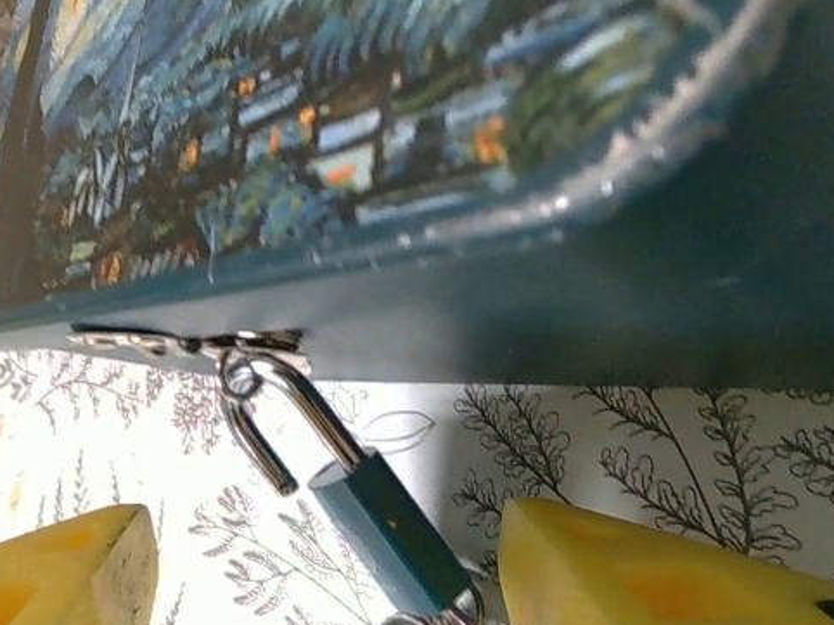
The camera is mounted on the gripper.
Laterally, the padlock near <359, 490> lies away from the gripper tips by 0.4 cm to the right.
